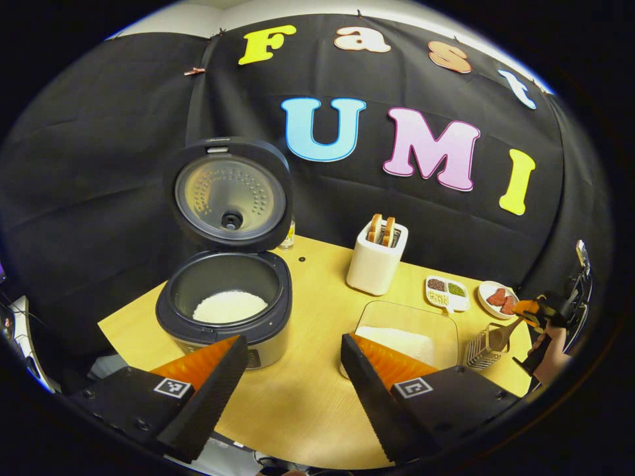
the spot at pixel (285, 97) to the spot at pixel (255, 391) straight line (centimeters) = 104.1
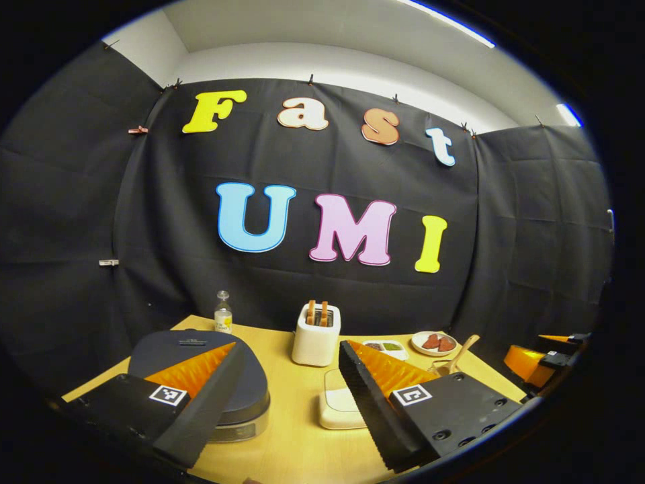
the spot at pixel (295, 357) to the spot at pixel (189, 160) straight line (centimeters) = 99.9
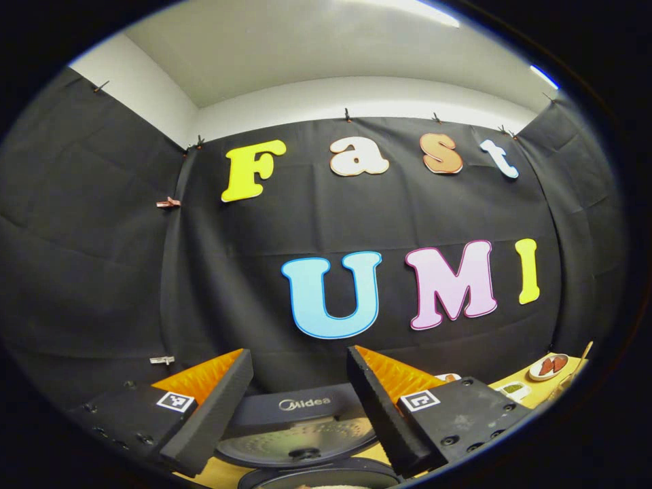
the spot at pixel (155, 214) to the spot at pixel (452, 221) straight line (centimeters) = 117.0
